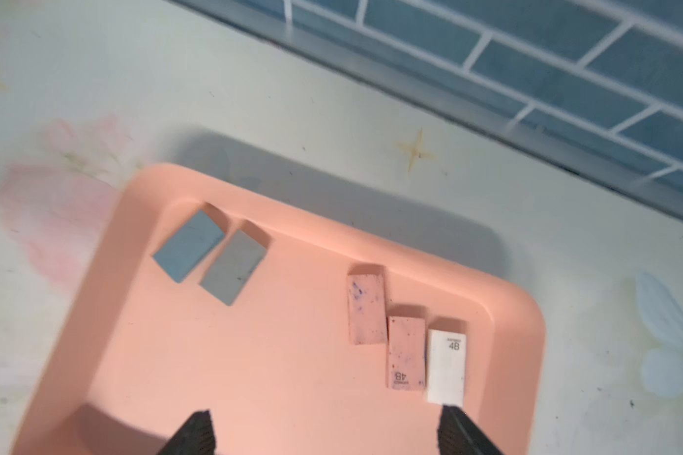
Would turning the camera right reduce the error in centring the white eraser near 445,342?
Yes
Suppose the lens faces north horizontally: is the blue eraser near 190,244 more to the east or west of the image centre?
West
A stop to keep the blue eraser near 190,244 from being shoved away by the gripper should go on which side of the blue eraser near 190,244, right or left, in the camera's view?
Left
If y grows downward from the top of the photo, does the blue eraser near 190,244 have a bigger y than the white eraser near 445,342?
No
